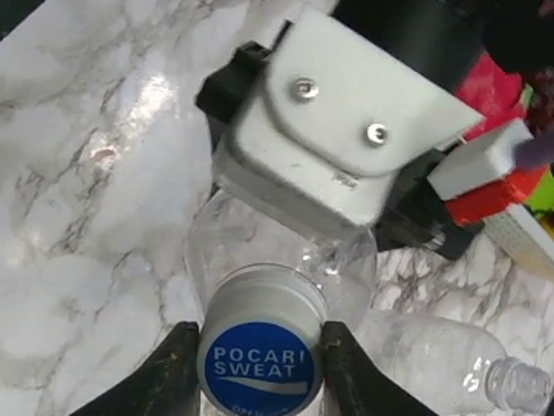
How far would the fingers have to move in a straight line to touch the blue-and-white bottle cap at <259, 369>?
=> 1.7 cm
